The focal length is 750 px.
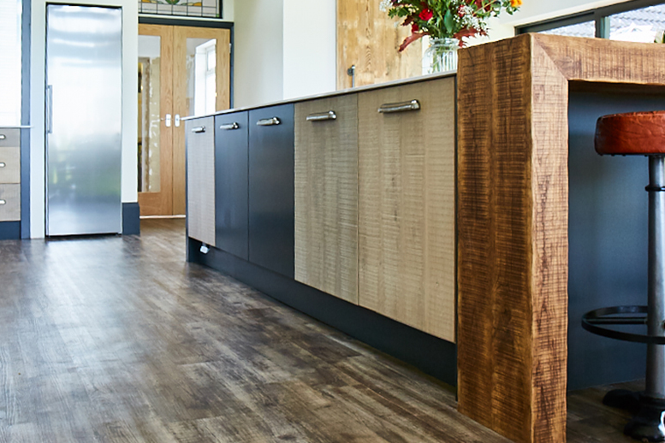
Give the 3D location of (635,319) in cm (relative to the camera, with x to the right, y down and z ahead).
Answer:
(74, 24, 185)

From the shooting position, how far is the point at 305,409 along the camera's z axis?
184cm

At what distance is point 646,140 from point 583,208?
0.35 metres

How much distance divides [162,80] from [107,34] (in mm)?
1989

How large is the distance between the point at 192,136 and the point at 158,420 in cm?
278

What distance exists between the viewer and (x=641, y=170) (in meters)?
2.08

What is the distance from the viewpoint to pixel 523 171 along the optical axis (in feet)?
5.26

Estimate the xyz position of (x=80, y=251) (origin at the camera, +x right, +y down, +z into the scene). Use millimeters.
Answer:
(-1688, 197, 4998)

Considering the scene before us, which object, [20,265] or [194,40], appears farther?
[194,40]

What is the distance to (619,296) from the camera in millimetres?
2065

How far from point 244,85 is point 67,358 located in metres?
5.76

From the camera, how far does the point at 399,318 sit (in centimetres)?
218

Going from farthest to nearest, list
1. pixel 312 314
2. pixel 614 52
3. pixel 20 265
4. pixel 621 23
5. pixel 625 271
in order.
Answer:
1. pixel 621 23
2. pixel 20 265
3. pixel 312 314
4. pixel 625 271
5. pixel 614 52

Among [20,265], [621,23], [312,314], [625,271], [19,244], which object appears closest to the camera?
[625,271]

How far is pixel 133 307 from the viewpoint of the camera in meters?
3.09

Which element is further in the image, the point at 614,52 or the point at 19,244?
the point at 19,244

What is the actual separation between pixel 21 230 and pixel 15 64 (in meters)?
1.29

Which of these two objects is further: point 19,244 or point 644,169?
point 19,244

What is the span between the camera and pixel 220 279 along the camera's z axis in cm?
382

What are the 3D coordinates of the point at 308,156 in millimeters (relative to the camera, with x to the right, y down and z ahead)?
(-89, -242, 2775)

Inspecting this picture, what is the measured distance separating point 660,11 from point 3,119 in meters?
5.49

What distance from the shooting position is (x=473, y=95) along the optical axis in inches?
68.8

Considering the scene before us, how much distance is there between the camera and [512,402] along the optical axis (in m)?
1.65
